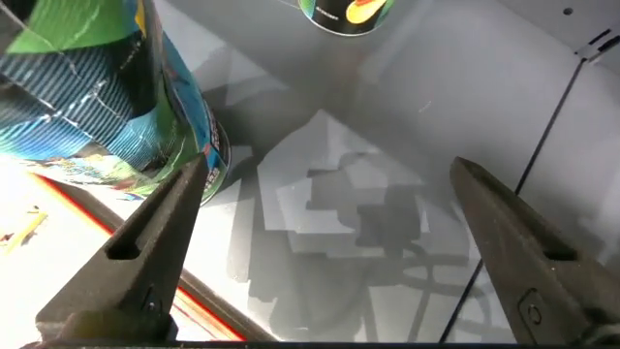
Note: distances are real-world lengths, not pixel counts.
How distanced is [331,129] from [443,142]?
76 mm

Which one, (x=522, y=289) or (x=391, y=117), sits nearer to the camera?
(x=522, y=289)

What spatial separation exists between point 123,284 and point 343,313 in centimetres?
12.9

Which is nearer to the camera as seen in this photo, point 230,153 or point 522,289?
point 522,289

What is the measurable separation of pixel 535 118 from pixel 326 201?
0.540ft

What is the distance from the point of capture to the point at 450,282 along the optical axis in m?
0.182

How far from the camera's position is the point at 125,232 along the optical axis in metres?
0.082

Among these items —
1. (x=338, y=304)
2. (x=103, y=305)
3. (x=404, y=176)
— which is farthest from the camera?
(x=404, y=176)

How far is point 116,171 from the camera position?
9.7cm

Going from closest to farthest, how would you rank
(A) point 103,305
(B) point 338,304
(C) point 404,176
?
(A) point 103,305, (B) point 338,304, (C) point 404,176

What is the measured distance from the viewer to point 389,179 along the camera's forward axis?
19.9 centimetres

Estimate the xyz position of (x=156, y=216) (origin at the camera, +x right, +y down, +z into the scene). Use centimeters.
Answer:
(-4.3, 1.2, 8.9)

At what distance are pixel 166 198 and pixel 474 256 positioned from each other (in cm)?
17.5

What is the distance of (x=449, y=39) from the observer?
0.240 metres

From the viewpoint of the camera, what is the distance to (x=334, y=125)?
0.209 m

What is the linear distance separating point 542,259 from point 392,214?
4.60 inches

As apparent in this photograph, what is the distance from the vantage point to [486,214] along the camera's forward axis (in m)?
0.098

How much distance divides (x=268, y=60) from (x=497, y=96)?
0.549ft

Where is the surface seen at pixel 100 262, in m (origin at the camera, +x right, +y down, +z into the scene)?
(-0.049, 0.021, 0.073)

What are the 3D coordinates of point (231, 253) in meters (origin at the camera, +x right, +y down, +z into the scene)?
(-0.043, 0.044, 0.175)

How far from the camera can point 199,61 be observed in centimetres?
21.8

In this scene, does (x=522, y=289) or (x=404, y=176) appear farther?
(x=404, y=176)

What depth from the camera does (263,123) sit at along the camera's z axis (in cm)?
20.5
